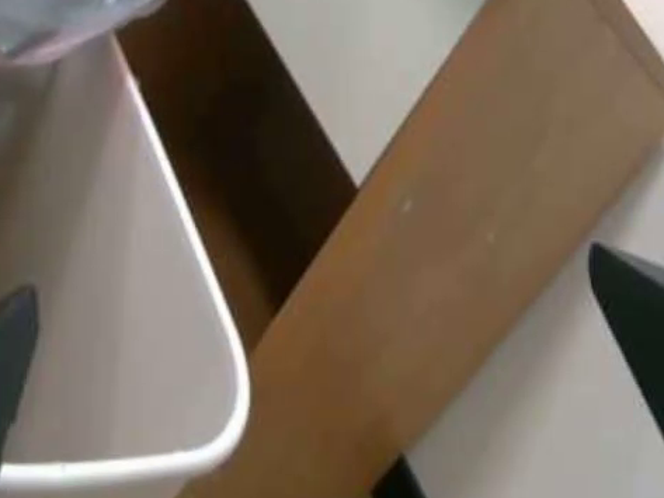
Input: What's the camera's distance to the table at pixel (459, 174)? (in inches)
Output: 18.3 in
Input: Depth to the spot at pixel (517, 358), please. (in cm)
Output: 70.8 cm
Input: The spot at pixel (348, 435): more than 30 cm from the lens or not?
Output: yes
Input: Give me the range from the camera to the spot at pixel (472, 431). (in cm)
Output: 73.2 cm
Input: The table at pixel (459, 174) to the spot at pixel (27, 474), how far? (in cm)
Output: 35.0 cm
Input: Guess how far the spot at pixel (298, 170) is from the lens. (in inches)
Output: 33.3 in
